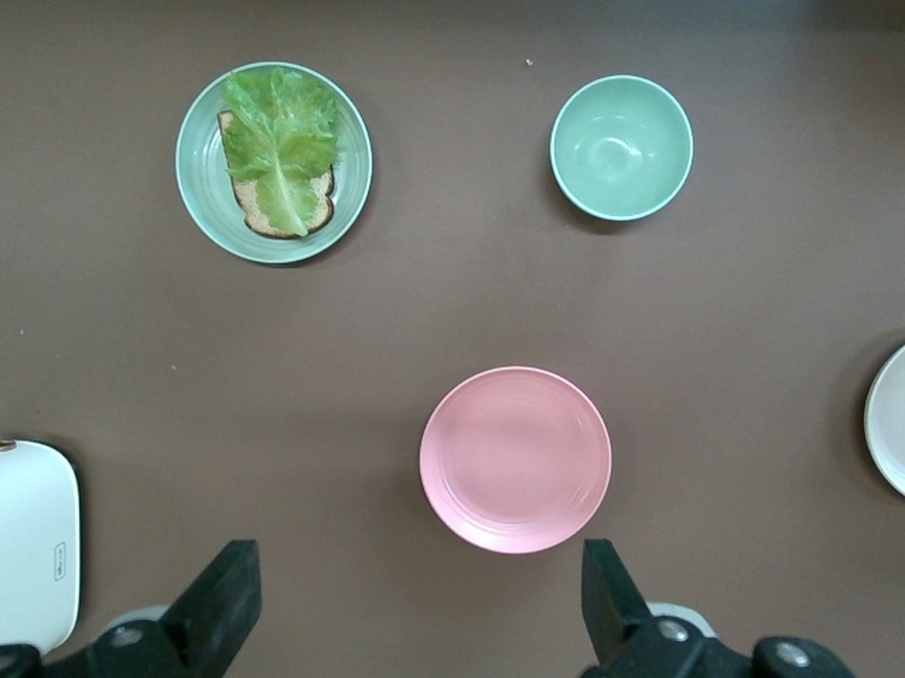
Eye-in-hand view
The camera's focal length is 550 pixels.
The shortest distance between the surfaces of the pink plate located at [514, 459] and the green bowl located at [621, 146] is 6.4 inches.
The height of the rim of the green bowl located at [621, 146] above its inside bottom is 1.2 inches.
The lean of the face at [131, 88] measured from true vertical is 90 degrees.
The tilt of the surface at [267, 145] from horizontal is 4 degrees.
